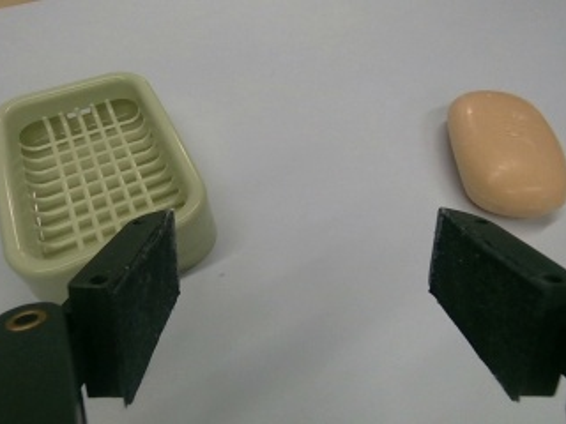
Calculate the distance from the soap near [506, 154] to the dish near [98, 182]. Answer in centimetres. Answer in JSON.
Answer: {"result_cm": 21.0}
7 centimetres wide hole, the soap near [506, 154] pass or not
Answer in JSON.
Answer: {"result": true}
